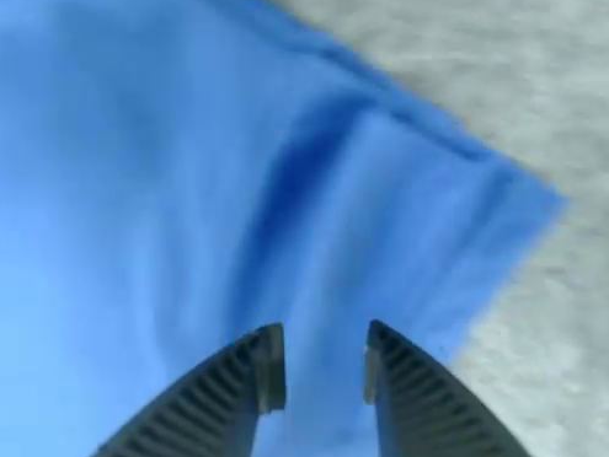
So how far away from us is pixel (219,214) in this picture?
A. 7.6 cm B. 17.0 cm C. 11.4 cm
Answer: B
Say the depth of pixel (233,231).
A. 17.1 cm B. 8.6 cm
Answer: A
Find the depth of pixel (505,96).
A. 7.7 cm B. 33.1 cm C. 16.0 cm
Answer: C
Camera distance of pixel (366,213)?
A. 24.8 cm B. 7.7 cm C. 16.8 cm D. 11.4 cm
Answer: C
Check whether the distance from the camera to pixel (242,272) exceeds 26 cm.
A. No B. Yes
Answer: A
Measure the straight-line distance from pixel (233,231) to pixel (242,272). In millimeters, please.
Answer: 13 mm
